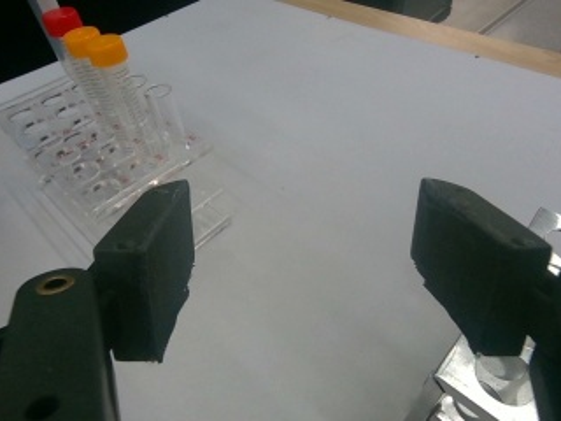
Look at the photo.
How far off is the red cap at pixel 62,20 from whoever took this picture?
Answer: Roughly 23.3 centimeters.
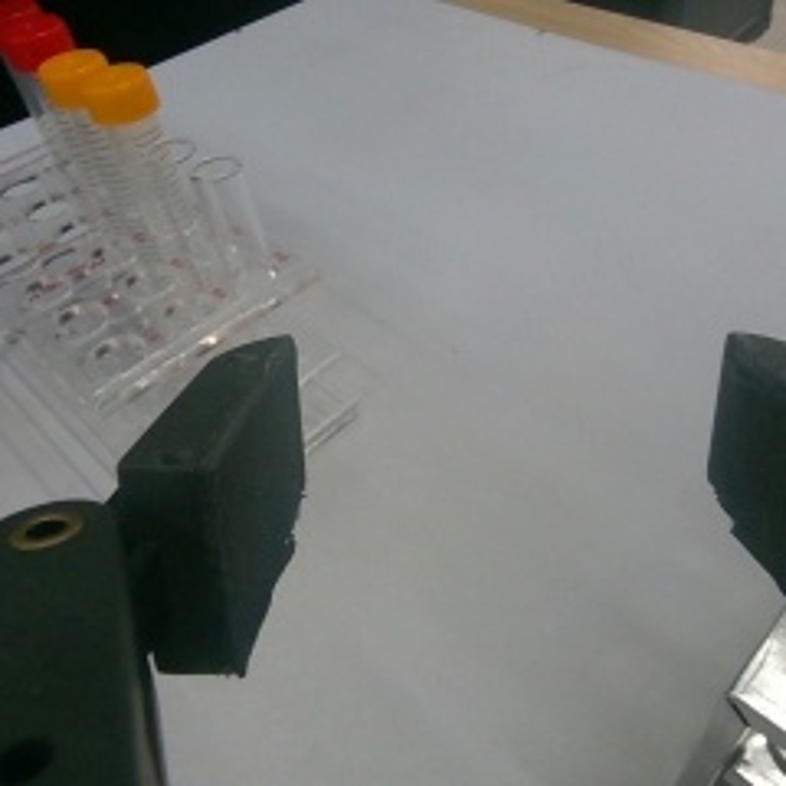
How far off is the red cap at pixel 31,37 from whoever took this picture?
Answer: Roughly 23.1 centimeters.
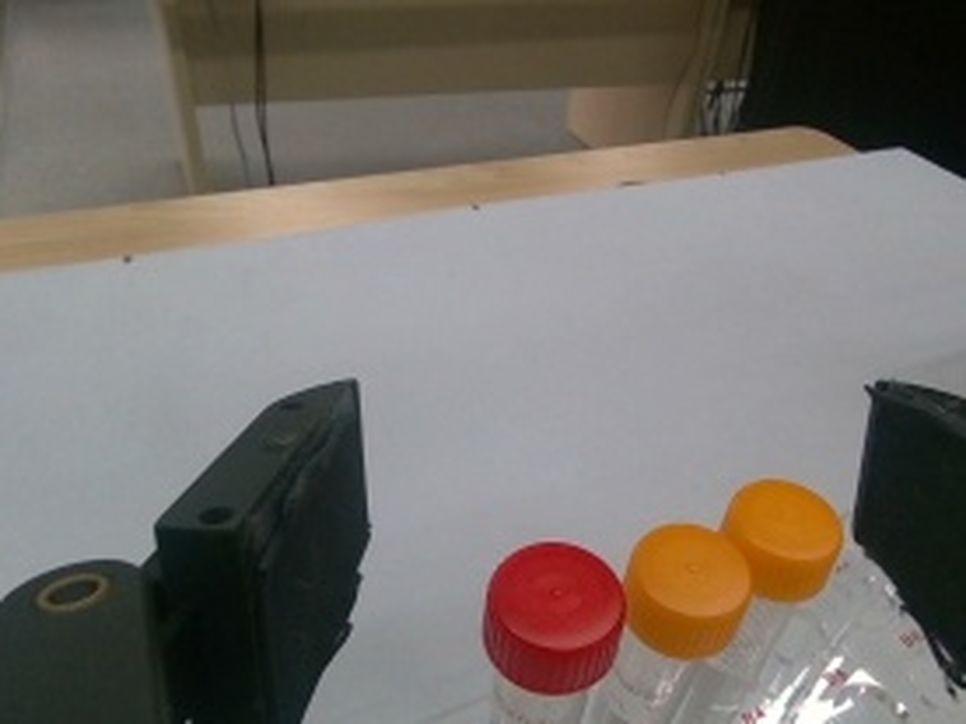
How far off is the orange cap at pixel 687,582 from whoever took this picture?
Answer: Roughly 12.4 centimeters.
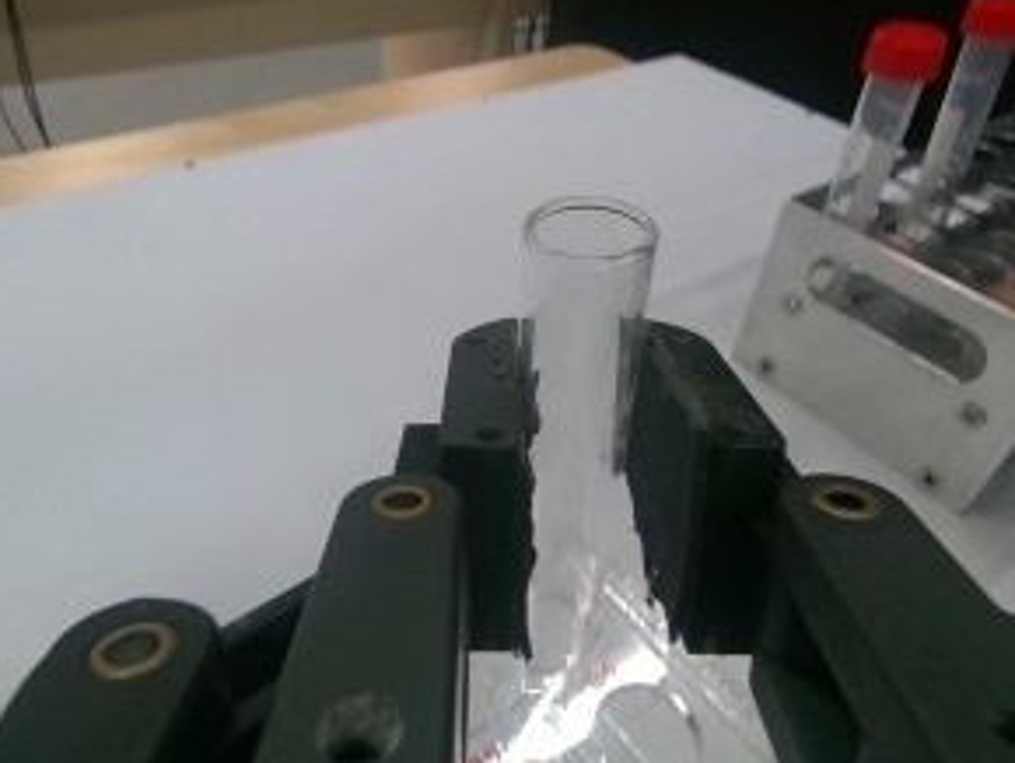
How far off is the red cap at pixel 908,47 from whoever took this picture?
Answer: Roughly 22.2 centimeters.
